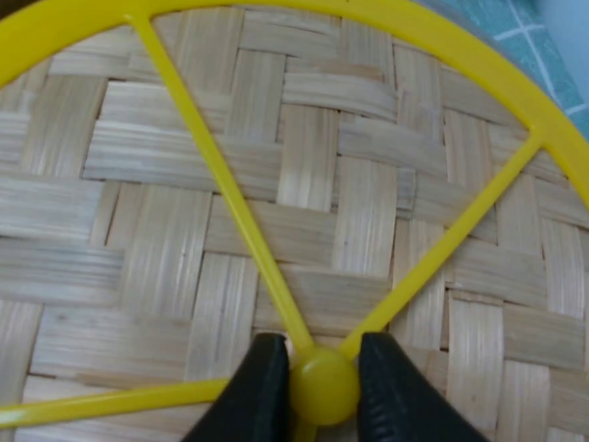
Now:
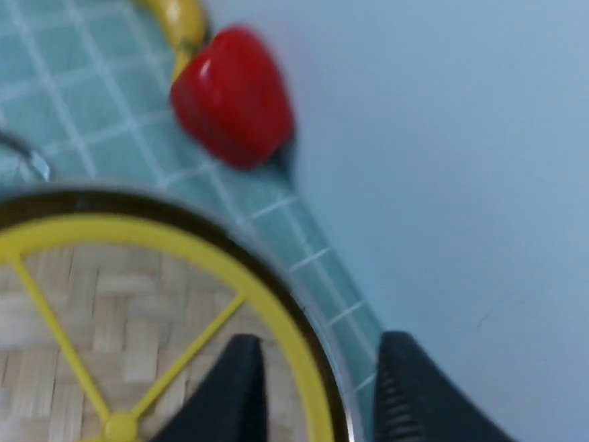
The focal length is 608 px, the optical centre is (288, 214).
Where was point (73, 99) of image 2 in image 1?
out of view
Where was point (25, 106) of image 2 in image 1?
out of view
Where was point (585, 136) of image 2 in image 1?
out of view
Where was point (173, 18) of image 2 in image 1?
out of view
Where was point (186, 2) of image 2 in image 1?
out of view
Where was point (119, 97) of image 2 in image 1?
out of view
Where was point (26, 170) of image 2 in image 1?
out of view
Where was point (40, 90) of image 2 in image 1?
out of view
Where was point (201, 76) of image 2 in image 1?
out of view
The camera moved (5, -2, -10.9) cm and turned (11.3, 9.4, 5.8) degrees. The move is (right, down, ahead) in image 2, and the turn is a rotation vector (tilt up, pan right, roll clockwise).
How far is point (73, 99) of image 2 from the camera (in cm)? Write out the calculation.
In image 1: out of view, so can't triangulate
Depth ~ 36.0 cm
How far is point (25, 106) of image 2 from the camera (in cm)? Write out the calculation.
In image 1: out of view, so can't triangulate
Depth ~ 34.5 cm
